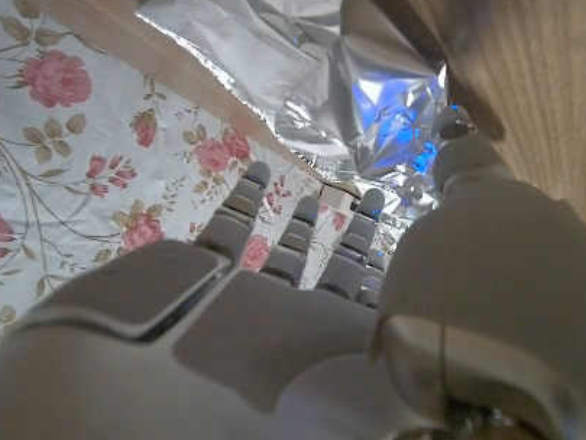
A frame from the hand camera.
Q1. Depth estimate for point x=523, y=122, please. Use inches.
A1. 5.8

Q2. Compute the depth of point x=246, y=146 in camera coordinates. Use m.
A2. 0.619

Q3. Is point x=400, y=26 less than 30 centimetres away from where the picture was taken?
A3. yes

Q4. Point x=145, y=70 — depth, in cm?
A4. 47.0

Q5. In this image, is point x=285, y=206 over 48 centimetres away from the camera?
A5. yes

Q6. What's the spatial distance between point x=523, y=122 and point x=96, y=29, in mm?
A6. 416

